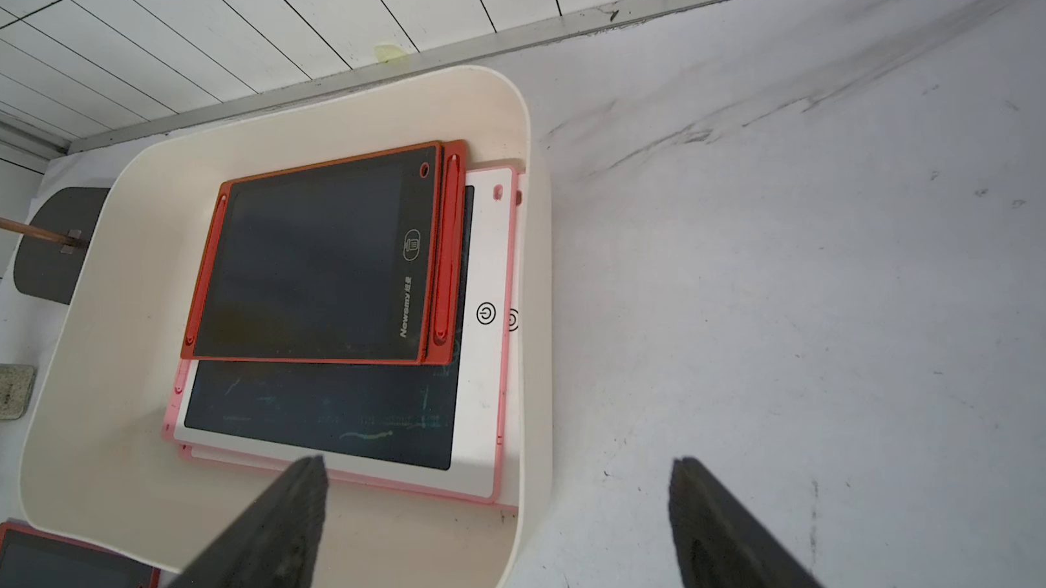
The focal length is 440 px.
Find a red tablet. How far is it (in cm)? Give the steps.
Pixel: (329, 273)
Edges: (321, 362), (326, 163)
Size in pixels = √((326 − 321)² + (362 − 163)²) = 199 px
Physical size ≈ 14.4 cm
Depth = focal length × physical size / size in pixels = 440 × 14.4 / 199 = 31.8 cm
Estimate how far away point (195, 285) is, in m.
0.37
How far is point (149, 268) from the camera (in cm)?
37.3
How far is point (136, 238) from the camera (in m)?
0.36
